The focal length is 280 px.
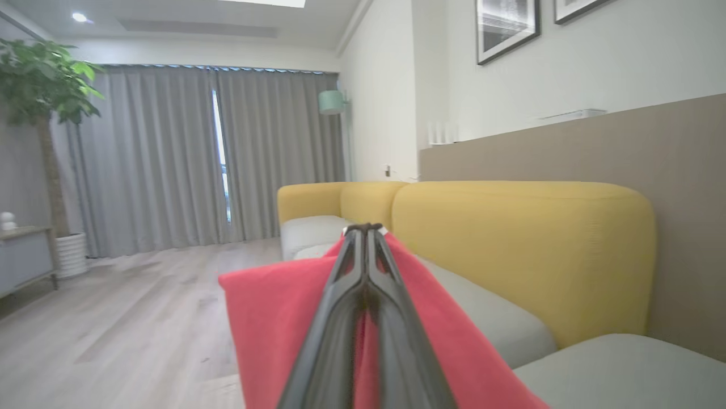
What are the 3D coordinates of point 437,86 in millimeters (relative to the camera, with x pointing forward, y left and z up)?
(1913, -511, 908)

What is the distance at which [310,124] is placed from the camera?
3.51 metres

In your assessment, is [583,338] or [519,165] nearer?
[583,338]

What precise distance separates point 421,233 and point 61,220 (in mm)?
3011

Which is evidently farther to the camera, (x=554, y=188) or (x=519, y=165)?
(x=519, y=165)

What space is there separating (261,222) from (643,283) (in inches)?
133.00

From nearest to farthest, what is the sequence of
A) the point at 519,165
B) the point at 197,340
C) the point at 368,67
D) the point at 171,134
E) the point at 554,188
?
1. the point at 554,188
2. the point at 519,165
3. the point at 197,340
4. the point at 368,67
5. the point at 171,134

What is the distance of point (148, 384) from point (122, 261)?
2.36 metres

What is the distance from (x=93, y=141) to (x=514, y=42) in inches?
152.36

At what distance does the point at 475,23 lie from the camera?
165.0 centimetres

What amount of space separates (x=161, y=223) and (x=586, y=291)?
3.72 meters

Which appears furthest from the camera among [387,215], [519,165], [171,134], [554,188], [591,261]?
[171,134]

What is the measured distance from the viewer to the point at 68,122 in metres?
2.70

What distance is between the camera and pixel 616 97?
100.9cm

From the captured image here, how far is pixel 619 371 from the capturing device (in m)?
0.46

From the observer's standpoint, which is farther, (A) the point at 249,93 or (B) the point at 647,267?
(A) the point at 249,93

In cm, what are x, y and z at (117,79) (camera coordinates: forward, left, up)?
(280.8, 260.1, 145.9)

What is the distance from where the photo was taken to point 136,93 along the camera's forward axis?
2883 millimetres

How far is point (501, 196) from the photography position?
92.7 centimetres

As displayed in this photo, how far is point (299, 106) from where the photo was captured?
3.45 metres

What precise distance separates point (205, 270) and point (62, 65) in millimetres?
2049

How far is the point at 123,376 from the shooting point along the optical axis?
1.05 meters

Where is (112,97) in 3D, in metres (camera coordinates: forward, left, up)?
(2.811, 2.653, 1.266)
